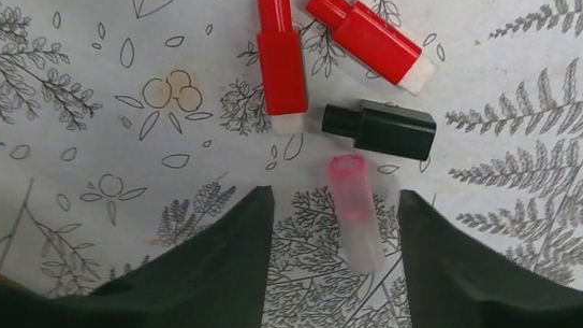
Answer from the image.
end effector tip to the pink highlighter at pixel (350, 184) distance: 0.6 cm
